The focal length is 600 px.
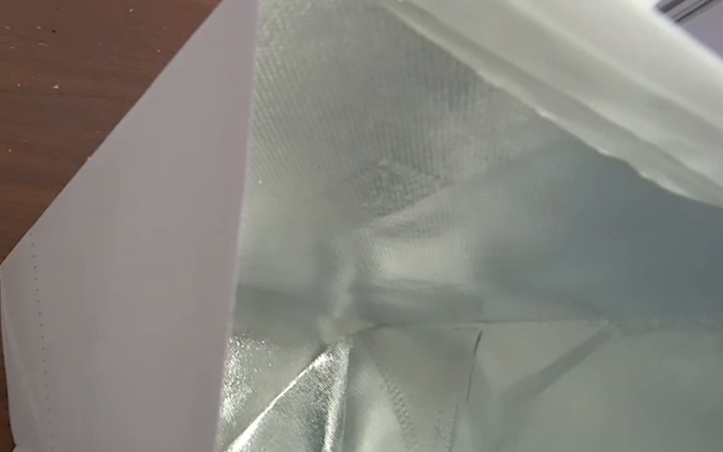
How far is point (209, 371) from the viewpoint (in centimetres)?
9.8

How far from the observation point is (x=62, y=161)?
342 mm

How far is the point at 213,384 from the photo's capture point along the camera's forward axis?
0.097 metres

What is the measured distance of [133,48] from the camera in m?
0.402

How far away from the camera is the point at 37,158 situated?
0.332 m

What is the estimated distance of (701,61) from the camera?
10.0 cm

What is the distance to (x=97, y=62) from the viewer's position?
0.380 m
